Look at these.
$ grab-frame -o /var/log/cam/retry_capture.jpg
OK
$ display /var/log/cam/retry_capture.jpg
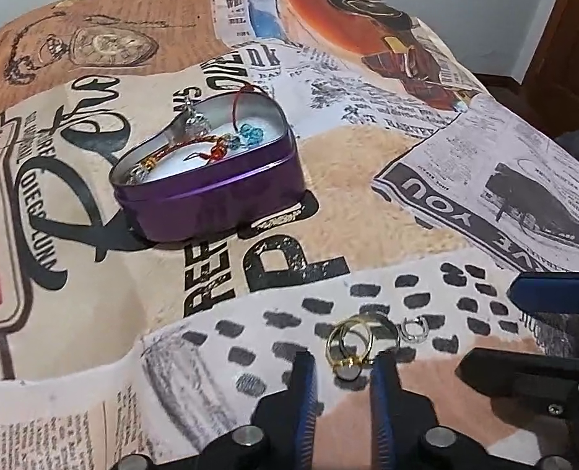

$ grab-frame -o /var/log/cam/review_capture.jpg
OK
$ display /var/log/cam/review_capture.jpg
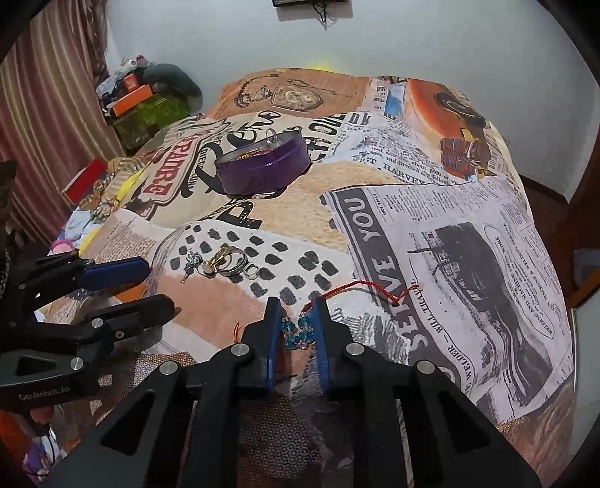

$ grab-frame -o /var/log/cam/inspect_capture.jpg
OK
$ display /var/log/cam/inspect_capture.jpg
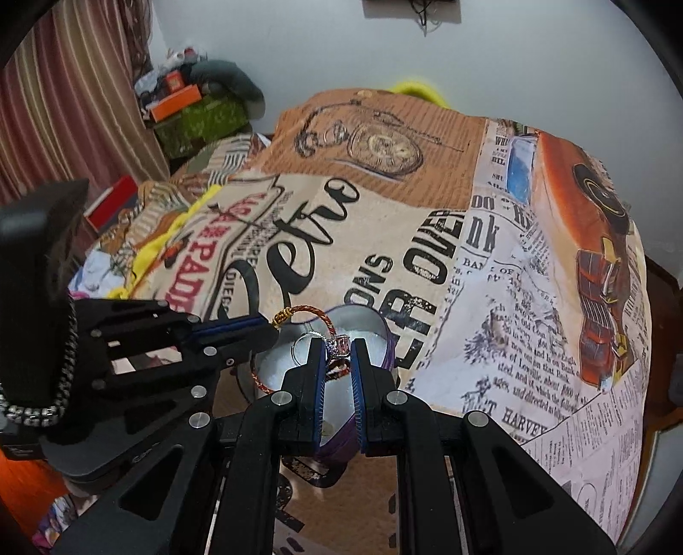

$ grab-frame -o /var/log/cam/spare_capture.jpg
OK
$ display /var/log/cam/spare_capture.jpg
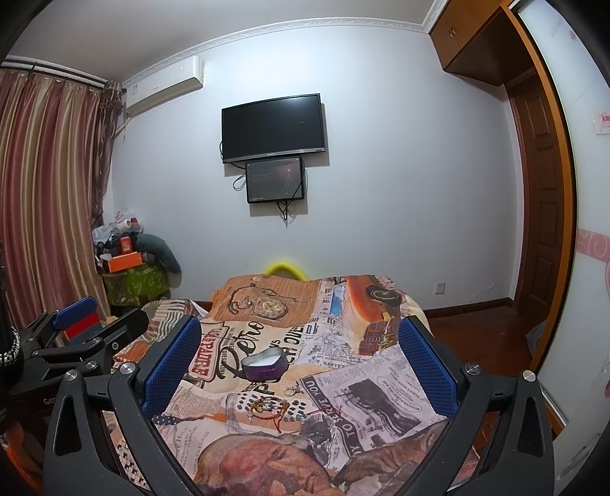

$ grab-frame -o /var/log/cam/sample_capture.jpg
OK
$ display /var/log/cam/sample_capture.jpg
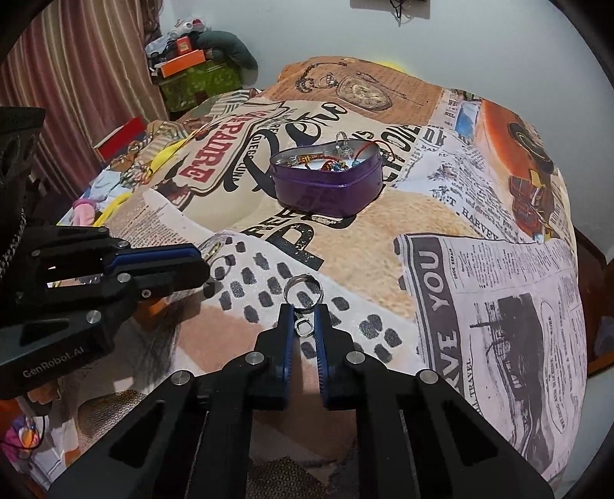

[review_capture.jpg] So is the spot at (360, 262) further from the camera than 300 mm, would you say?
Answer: Nope
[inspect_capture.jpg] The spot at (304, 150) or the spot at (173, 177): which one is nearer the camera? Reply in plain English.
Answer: Going with the spot at (304, 150).
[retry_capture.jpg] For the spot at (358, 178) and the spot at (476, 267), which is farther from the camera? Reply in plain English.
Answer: The spot at (358, 178) sits farther back.
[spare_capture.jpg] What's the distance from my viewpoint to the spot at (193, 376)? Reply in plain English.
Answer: 439 mm.
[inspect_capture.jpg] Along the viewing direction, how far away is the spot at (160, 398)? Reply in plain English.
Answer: That's 85 mm.
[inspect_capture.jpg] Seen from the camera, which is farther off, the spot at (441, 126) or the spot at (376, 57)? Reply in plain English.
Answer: The farther one is the spot at (376, 57).
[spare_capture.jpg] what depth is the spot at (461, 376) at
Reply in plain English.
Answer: The depth is 63 mm.
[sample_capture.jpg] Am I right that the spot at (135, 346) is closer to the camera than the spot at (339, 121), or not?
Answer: Yep
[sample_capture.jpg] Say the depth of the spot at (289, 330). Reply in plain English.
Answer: The depth is 97 mm.
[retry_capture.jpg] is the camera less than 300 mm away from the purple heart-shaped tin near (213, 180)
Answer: Yep
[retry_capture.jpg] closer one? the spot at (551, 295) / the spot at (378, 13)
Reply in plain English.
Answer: Pretty sure it's the spot at (551, 295).
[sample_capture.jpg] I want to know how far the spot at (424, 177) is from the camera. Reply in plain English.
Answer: Estimated at 209 mm.
